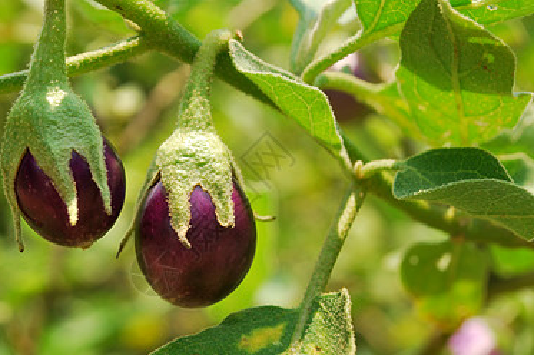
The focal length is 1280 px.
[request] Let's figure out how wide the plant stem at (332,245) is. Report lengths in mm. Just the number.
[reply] 6
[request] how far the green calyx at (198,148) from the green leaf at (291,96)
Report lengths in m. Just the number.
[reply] 0.036
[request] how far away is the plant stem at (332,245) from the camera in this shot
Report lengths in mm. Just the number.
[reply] 451
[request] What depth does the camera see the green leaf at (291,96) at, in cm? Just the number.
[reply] 42.7
